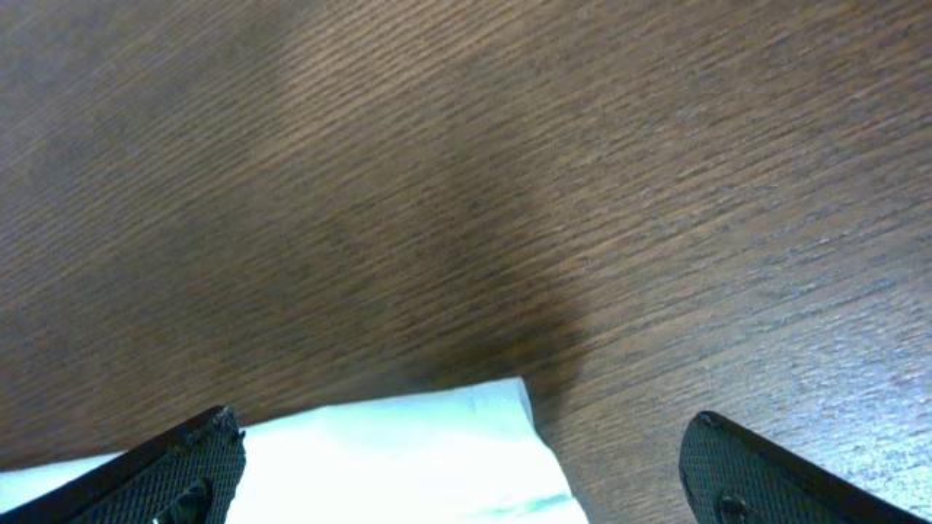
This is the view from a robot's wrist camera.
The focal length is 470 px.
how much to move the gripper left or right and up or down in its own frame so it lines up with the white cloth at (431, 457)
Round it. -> 1 centimetre left, 4 centimetres down
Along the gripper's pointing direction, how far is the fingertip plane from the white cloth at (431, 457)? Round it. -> approx. 3 centimetres
